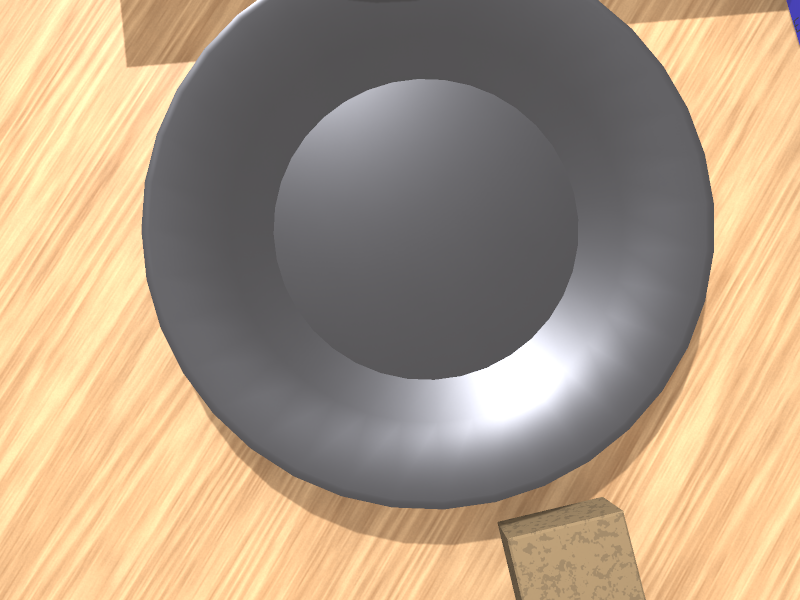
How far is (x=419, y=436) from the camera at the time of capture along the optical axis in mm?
260

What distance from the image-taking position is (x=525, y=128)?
0.916 feet

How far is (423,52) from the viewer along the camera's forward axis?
10.95 inches

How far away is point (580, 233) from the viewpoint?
27.5 cm

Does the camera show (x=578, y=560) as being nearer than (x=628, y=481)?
Yes

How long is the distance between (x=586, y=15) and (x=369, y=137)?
99 millimetres

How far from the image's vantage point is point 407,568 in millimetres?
268

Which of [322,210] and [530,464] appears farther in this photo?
[322,210]

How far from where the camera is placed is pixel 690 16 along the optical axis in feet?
0.944

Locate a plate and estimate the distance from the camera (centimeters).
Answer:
(428, 240), 27.5 centimeters

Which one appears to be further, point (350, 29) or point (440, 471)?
point (350, 29)

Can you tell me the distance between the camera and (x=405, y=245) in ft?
0.902

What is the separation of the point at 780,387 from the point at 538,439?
0.352ft

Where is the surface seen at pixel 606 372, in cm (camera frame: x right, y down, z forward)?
(8.0, 2.8, 25.8)

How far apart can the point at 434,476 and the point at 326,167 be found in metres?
0.133

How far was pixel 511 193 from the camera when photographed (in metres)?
0.277

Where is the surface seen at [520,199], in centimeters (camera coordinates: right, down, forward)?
(5.0, -4.2, 27.7)
